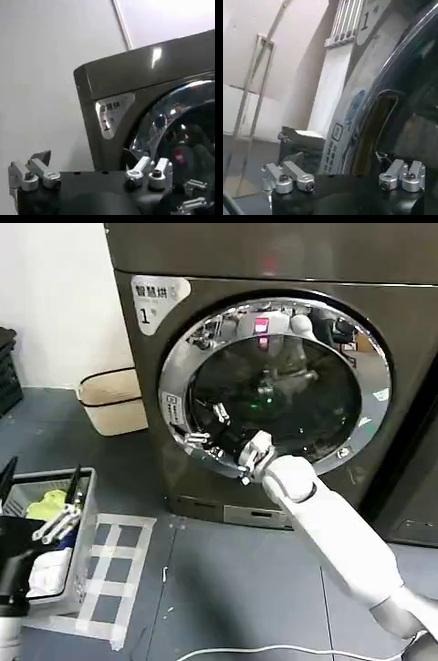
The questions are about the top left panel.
the point at (42,142) distance from viewpoint:
1.33 meters
the point at (11,136) z-depth:
1.34 meters
lens-to-point at (191,20) distance:
1.61 meters
the point at (131,135) depth (from camera):
0.57 meters
the point at (73,26) camera depth:
1.59 meters
the point at (64,50) depth:
1.53 meters
estimated 3D distance, the point at (117,40) to the point at (131,135):
1.16 meters
